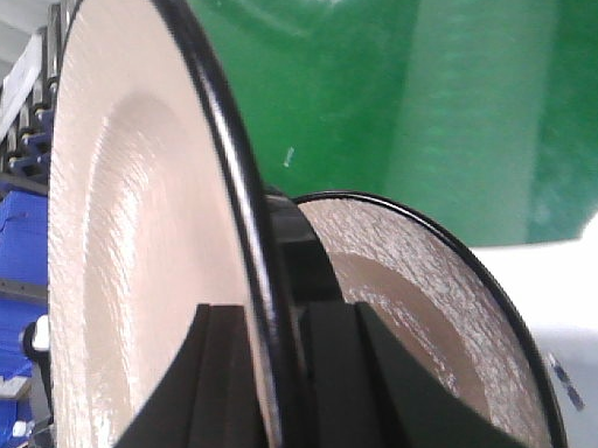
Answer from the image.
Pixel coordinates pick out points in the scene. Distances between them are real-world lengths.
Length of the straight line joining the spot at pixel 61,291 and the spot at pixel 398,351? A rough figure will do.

About 0.18 metres.

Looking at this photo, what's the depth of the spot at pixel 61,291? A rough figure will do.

About 0.24 metres.

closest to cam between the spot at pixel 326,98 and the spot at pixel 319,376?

The spot at pixel 319,376.

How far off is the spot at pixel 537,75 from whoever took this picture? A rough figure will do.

About 0.46 metres.

